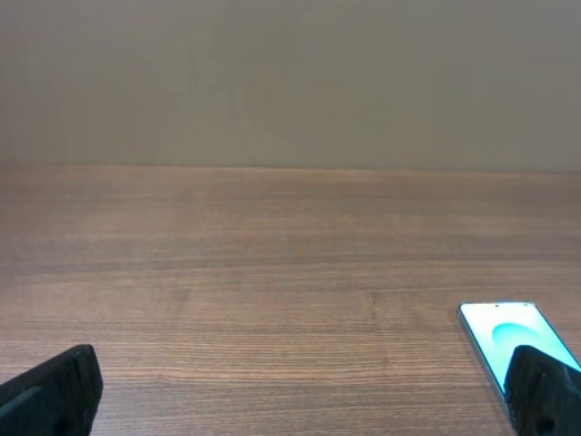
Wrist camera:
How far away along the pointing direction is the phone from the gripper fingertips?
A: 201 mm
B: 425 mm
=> A
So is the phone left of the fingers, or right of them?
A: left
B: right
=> B
